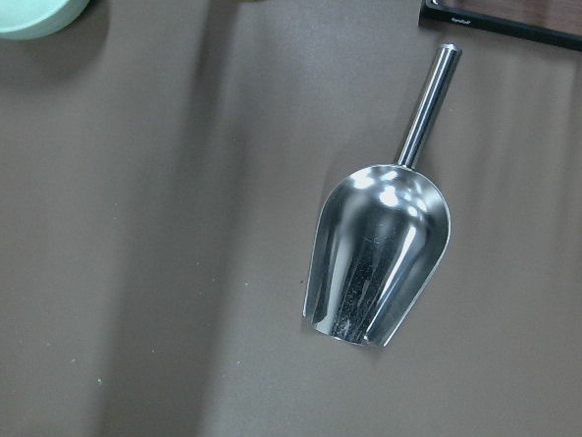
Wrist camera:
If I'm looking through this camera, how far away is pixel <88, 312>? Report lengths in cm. approximately 37.4 cm
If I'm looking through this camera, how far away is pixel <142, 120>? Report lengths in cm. approximately 38.0 cm
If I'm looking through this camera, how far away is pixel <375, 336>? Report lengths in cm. approximately 35.7 cm
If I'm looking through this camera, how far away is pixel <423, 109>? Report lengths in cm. approximately 33.2 cm
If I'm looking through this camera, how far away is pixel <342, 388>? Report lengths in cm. approximately 37.3 cm
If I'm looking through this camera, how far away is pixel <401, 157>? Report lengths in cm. approximately 33.8 cm
